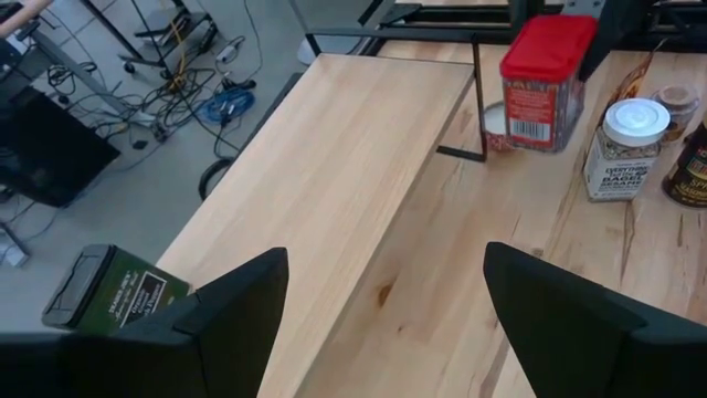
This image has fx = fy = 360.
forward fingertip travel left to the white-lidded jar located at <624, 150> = 8.3 inches
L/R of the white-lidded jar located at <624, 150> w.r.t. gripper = right
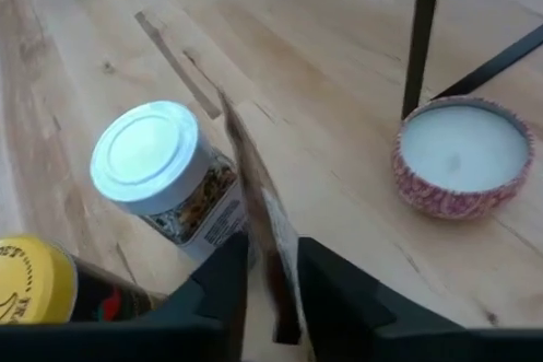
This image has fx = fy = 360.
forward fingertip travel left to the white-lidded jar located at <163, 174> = 0.7 inches
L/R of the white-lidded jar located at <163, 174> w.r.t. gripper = left
